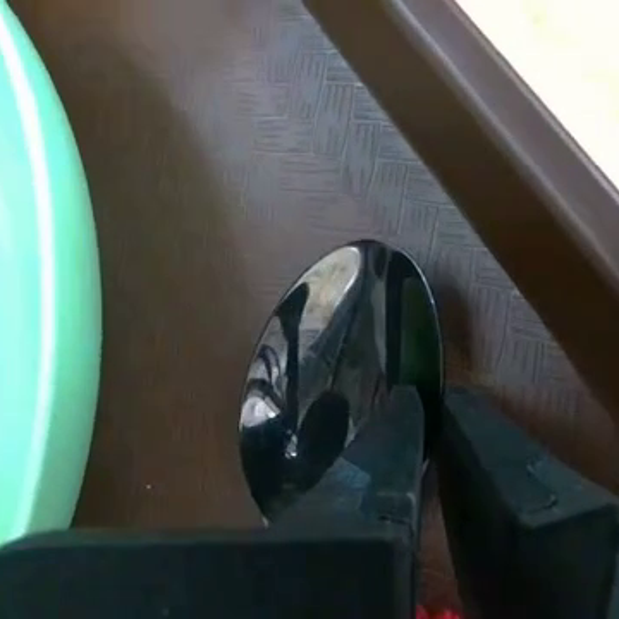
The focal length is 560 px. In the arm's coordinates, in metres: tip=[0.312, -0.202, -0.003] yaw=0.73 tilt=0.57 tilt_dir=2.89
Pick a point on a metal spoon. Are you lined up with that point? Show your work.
Metal spoon: at (351, 336)
Where the gripper would land: (431, 404)
Gap right in the image ≈ -0.016 m
Gap up in the image ≈ 0.014 m
Image right, in the arm's axes = (cos(yaw), sin(yaw)) = (cos(0.73), sin(0.73)) = (0.745, 0.667)
Image up, in the arm's axes = (-sin(yaw), cos(yaw)) = (-0.667, 0.745)
Move = gap right × image right + gap up × image up = -0.016 × (0.745, 0.667) + 0.014 × (-0.667, 0.745) = (-0.021, 0.000) m
Goal = tip + move = (0.312, -0.202) + (-0.021, 0.000) = (0.291, -0.202) m
Distance to move = √((-0.021)² + 0.000²) = 0.021 m
Lined up (within 0.02 m)? 0.021 ≥ 0.02, so no
